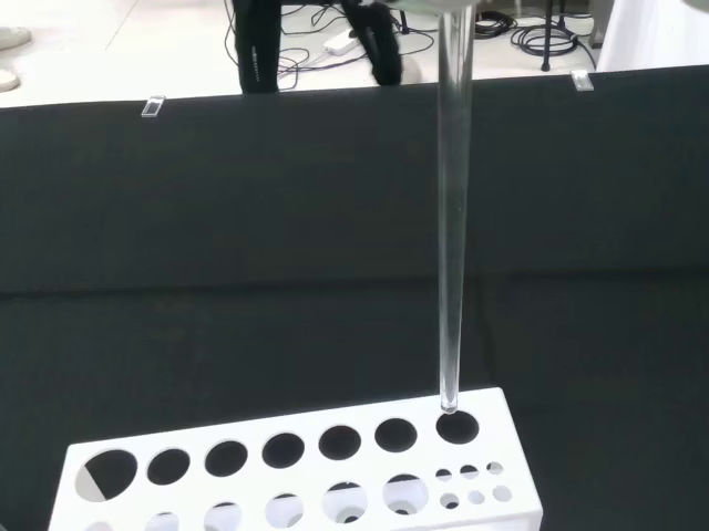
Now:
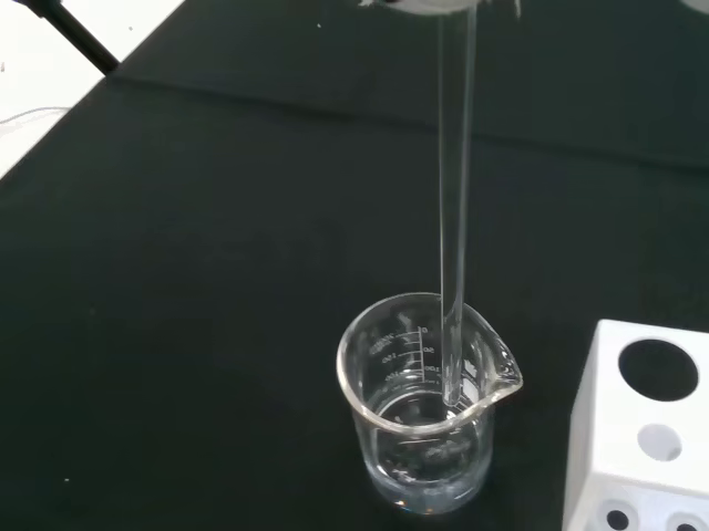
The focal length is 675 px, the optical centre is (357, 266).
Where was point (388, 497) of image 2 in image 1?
out of view
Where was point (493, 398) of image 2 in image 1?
out of view
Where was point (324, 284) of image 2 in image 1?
out of view
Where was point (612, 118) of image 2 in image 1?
[175, 256]
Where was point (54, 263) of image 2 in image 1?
out of view
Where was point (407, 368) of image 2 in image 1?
out of view
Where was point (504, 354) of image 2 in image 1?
out of view
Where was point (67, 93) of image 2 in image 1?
out of view
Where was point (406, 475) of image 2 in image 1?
out of view
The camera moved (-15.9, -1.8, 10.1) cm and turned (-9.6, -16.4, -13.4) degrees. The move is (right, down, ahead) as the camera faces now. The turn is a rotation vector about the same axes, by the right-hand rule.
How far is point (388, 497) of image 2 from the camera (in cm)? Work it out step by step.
Same point in image 1: out of view, so can't triangulate
Depth ≈ 32.9 cm
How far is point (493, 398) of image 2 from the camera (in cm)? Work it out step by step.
Same point in image 1: out of view, so can't triangulate
Depth ≈ 26.5 cm
